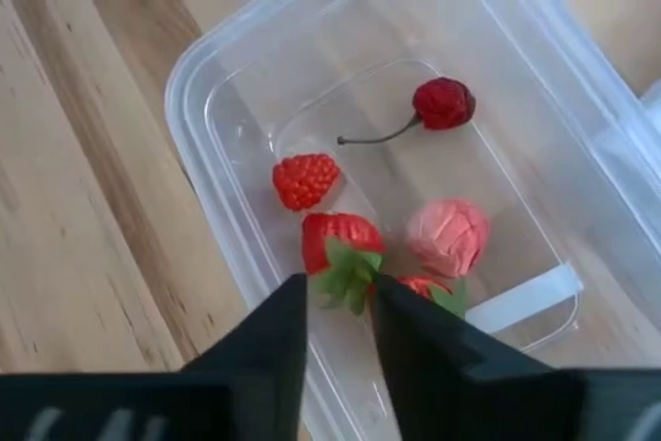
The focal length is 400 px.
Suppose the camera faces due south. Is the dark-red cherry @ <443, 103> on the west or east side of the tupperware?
west
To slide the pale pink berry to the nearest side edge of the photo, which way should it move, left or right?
right
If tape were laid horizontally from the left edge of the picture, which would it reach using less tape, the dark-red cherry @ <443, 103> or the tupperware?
the tupperware
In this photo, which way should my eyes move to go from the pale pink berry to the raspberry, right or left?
left
